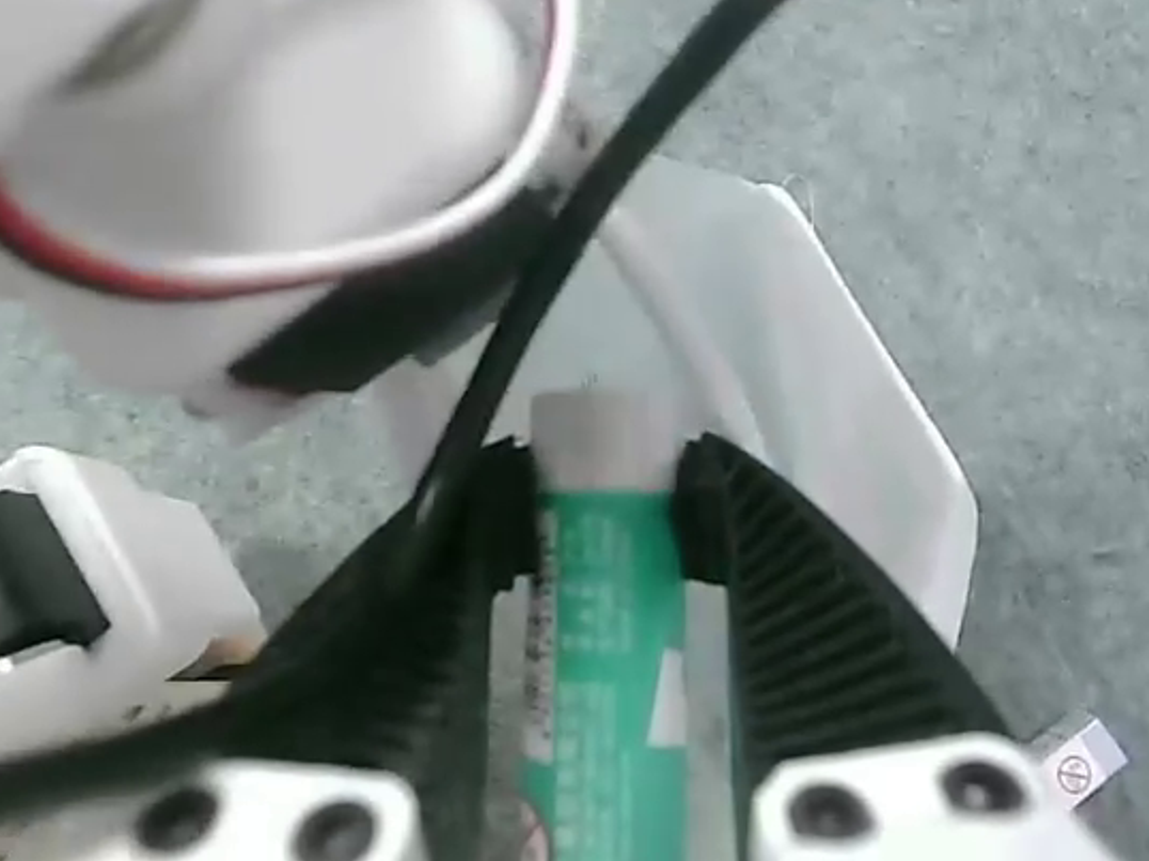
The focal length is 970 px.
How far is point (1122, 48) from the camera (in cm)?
34.8
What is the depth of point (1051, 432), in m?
0.313
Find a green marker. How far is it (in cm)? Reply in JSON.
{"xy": [607, 603], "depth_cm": 12.4}
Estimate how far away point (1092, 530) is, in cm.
30.7
